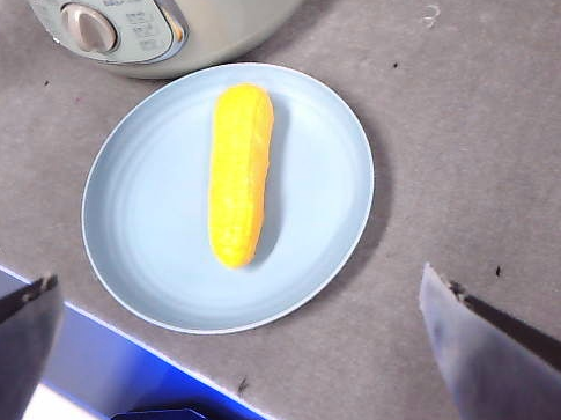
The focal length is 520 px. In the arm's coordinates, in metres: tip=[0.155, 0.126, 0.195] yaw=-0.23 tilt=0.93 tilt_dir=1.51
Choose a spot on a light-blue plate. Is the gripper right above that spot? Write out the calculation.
Light-blue plate: at (146, 204)
Where the gripper would land: (316, 406)
Error right in the picture ≈ -0.115 m
Error up in the picture ≈ 0.139 m
Picture right, in the arm's axes = (cos(yaw), sin(yaw)) = (cos(-0.23), sin(-0.23)) = (0.974, -0.228)
Picture up, in the arm's axes = (-sin(yaw), cos(yaw)) = (0.228, 0.974)
Move = error right × picture right + error up × picture up = -0.115 × (0.974, -0.228) + 0.139 × (0.228, 0.974) = (-0.080, 0.162) m
Goal = tip + move = (0.155, 0.126) + (-0.080, 0.162) = (0.075, 0.288) m
Length of the move = √((-0.080)² + 0.162²) = 0.181 m
Lined up (within 0.02 m)? 0.181 ≥ 0.02, so no
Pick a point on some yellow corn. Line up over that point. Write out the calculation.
Yellow corn: at (243, 113)
Where the gripper would land: (316, 406)
Error right in the picture ≈ -0.034 m
Error up in the picture ≈ 0.179 m
Picture right, in the arm's axes = (cos(yaw), sin(yaw)) = (cos(-0.23), sin(-0.23)) = (0.974, -0.228)
Picture up, in the arm's axes = (-sin(yaw), cos(yaw)) = (0.228, 0.974)
Move = error right × picture right + error up × picture up = -0.034 × (0.974, -0.228) + 0.179 × (0.228, 0.974) = (0.008, 0.182) m
Goal = tip + move = (0.155, 0.126) + (0.008, 0.182) = (0.163, 0.308) m
Length of the move = √(0.008² + 0.182²) = 0.182 m
Lined up to begin with (within 0.02 m)? 0.182 ≥ 0.02, so no
